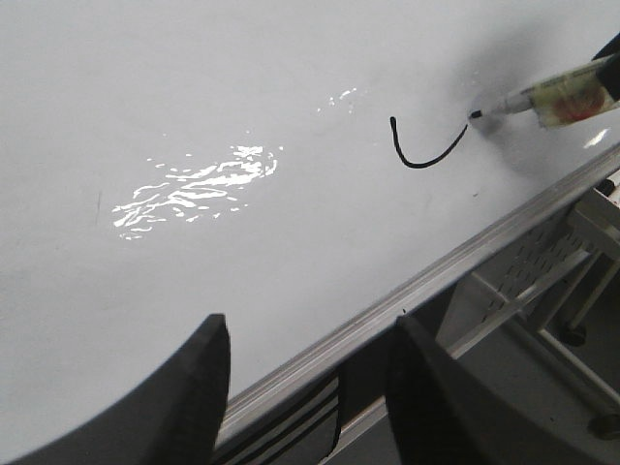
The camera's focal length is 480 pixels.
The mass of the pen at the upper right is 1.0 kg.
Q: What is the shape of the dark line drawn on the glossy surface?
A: A curved U shape
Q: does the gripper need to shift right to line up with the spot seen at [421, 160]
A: yes
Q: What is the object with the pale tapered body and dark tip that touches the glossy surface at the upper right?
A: It is a marker pen.
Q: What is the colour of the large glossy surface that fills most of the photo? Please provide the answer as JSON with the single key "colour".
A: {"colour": "white"}
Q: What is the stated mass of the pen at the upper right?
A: 1.0 kg
